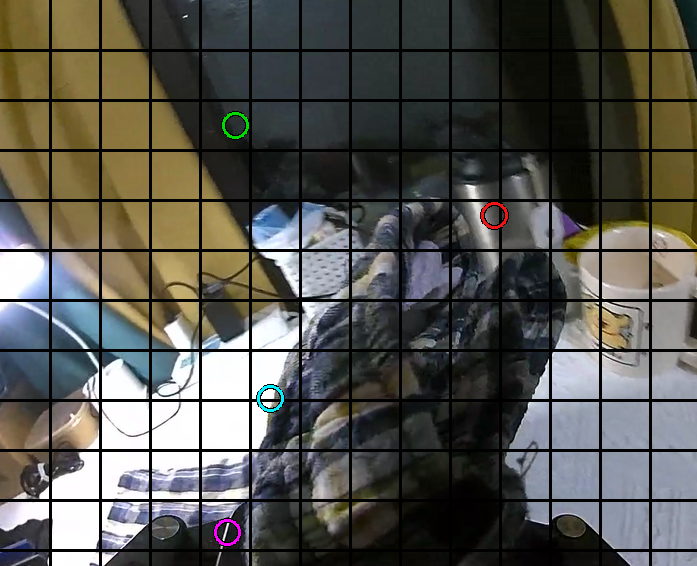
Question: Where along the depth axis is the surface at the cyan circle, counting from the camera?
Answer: 40 centimeters

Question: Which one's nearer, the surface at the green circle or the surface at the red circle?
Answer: the surface at the red circle

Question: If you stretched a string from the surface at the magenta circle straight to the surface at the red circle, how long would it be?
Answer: 27 centimeters

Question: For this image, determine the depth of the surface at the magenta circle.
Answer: 7 centimeters

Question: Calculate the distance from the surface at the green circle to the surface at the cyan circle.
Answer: 35 centimeters

